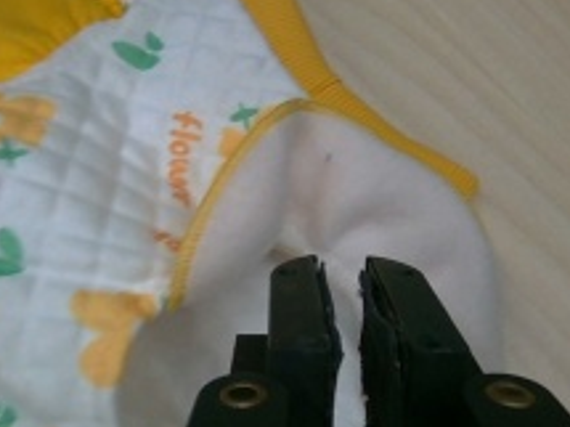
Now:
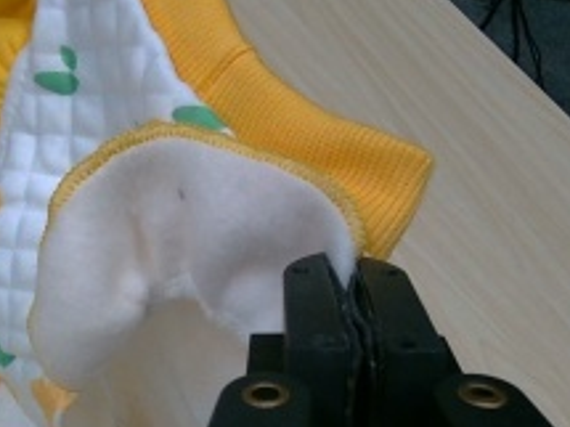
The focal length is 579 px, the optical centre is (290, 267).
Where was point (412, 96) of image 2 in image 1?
out of view
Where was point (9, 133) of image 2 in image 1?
moved
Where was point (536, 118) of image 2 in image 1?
out of view
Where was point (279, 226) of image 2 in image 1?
moved
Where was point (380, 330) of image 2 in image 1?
on the gripper
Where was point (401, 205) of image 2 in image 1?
moved
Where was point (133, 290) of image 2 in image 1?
moved
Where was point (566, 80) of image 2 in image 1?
out of view
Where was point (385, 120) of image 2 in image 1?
out of view
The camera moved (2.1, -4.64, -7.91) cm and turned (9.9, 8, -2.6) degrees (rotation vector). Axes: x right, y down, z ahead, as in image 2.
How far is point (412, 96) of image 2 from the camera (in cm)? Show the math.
Match in image 1: out of view, so can't triangulate
Depth by eye ≈ 36.8 cm
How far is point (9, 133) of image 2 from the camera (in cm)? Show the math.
Match in image 1: it moved, so can't triangulate
Depth by eye ≈ 15.8 cm
